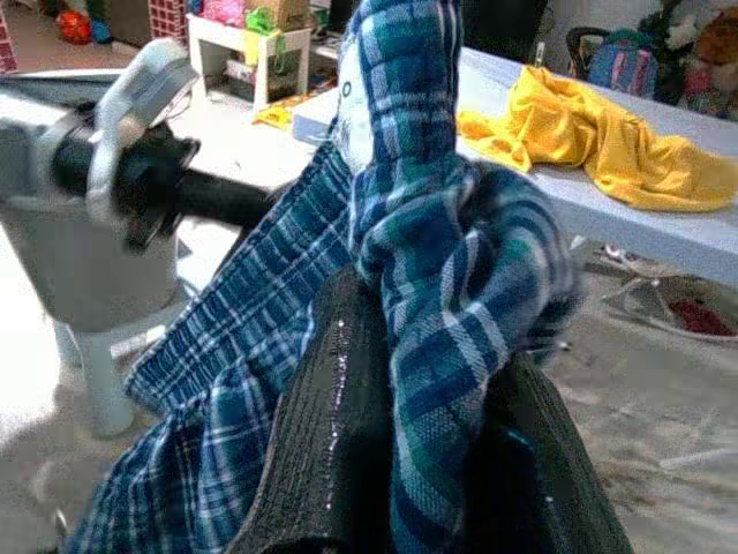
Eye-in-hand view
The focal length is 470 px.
The depth offset of pixel column 104, row 417 relative to pixel column 24, row 111 is 66.7 centimetres.
By my estimate, pixel column 69, row 156 is 28.2 centimetres from the camera.
Depth comparison of pixel column 714, row 270 and pixel column 474, row 151: the farther is pixel column 474, row 151.
The camera depth at pixel column 28, row 405 is 99.0 centimetres.
The camera is separated from pixel column 62, row 488 by 88.9 centimetres.
The distance separating pixel column 24, row 111 and pixel column 104, row 417 is roughly 84.2 centimetres.
